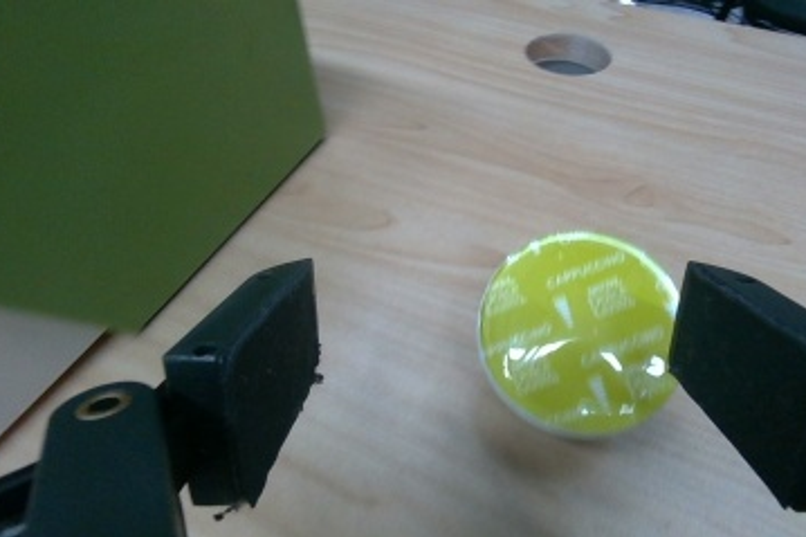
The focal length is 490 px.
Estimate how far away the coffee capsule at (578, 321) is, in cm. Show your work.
Physical size ≈ 5.4 cm
Edge pixels: (575, 436), (581, 232)
Size in pixels = √((581 - 575)² + (436 - 232)²) = 204 px
Depth = focal length × physical size / size in pixels = 490 × 5.4 / 204 = 13.0 cm
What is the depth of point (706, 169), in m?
0.218
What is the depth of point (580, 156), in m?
0.224
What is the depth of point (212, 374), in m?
0.063
